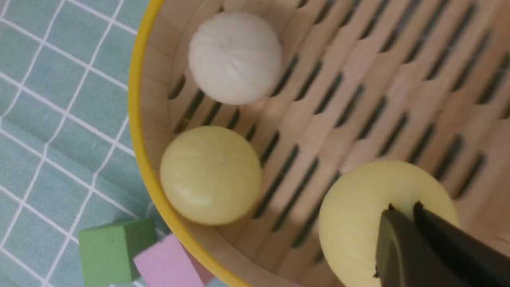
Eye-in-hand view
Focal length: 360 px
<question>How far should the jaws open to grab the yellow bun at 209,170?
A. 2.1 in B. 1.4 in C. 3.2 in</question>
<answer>A. 2.1 in</answer>
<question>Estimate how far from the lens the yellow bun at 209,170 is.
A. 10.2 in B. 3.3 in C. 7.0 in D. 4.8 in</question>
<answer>C. 7.0 in</answer>
